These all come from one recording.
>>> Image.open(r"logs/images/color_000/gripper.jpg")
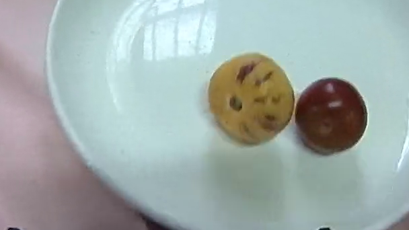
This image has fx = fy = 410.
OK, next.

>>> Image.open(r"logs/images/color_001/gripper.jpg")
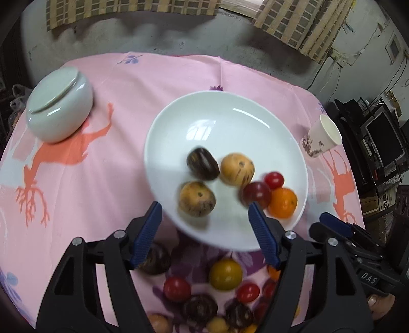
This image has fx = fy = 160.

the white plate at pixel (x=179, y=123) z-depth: 231 millimeters
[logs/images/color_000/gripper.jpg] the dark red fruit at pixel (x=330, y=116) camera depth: 196 millimeters
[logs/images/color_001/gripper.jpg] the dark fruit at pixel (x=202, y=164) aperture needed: 31 millimeters
